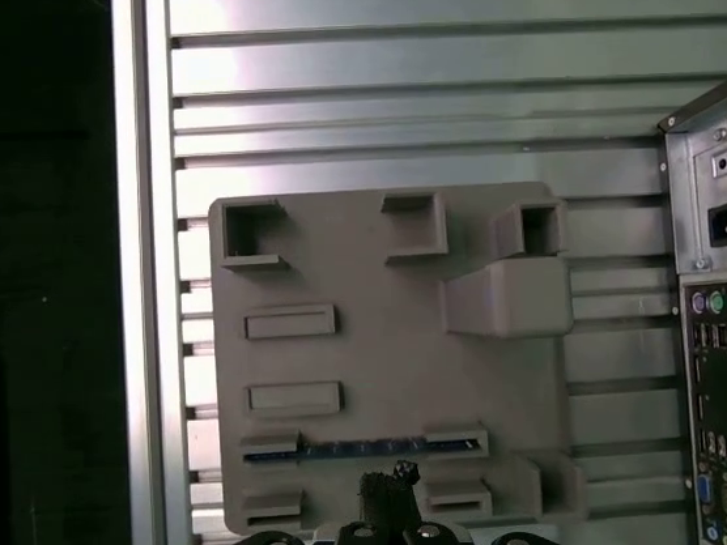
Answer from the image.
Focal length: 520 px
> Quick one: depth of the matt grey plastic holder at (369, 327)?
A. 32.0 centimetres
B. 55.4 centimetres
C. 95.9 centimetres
A
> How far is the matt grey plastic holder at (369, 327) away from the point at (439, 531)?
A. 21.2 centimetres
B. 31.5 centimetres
A
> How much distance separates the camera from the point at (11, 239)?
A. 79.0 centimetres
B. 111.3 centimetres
B
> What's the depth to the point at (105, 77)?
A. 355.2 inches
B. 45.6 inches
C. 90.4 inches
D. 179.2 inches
B
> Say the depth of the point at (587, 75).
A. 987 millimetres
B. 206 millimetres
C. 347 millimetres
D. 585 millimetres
C
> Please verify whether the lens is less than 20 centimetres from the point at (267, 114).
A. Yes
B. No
B
